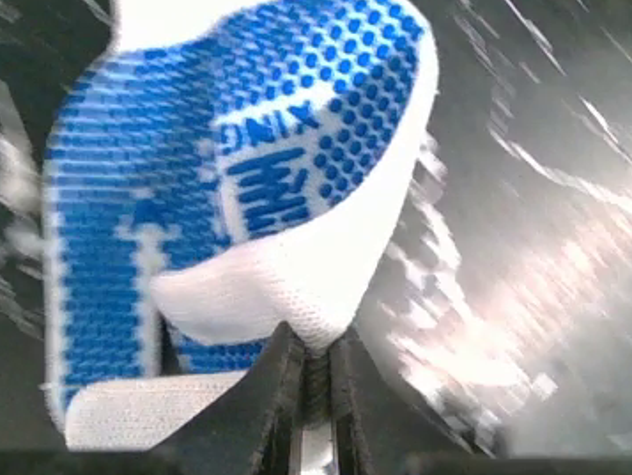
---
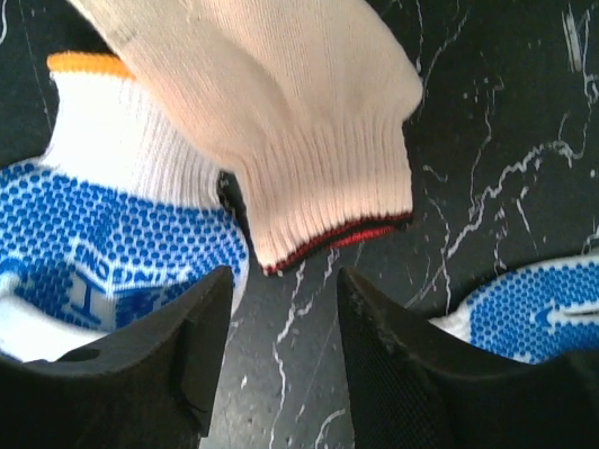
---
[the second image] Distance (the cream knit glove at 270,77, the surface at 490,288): 14 centimeters
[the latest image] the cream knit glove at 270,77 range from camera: 16 centimeters
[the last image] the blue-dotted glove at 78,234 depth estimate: 17 centimeters
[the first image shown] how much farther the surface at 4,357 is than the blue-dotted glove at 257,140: 5 centimeters
